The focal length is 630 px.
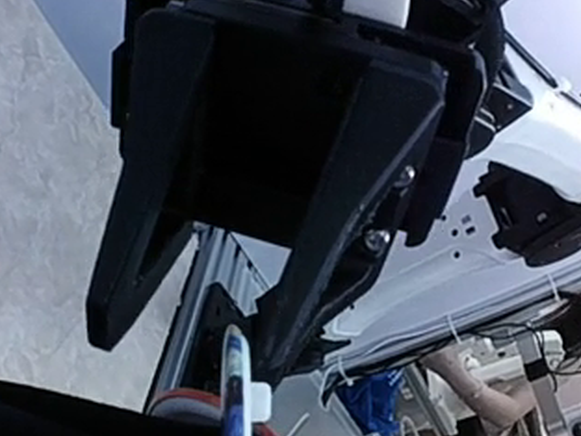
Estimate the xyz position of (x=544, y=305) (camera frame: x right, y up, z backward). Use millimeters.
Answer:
(354, -124, -858)

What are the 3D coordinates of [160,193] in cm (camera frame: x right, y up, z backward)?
(-2.7, 0.5, -13.2)

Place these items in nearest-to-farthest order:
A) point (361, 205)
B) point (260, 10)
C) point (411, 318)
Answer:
point (361, 205) → point (260, 10) → point (411, 318)

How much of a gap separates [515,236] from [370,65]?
1.291ft

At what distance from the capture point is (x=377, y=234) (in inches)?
6.75

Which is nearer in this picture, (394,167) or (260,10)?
(394,167)

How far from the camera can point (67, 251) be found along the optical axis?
53.6 cm

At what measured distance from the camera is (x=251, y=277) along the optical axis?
856mm

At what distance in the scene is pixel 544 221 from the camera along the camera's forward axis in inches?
19.19

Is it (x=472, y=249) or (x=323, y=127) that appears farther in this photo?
(x=472, y=249)

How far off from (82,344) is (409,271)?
0.284 m

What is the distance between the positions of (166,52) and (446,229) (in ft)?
1.406

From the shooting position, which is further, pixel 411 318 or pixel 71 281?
pixel 411 318

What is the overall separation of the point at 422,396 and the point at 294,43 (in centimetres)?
139.4

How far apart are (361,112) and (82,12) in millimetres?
649

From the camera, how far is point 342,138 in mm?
140

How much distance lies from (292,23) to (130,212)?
0.224ft

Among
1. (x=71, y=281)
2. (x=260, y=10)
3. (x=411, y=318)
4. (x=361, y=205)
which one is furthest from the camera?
(x=411, y=318)

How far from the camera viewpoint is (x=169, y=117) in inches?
5.38

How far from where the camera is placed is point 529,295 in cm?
85.3

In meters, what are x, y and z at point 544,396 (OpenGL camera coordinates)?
(0.386, -0.271, -0.914)

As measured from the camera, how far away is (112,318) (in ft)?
0.410

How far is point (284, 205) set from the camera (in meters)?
0.187
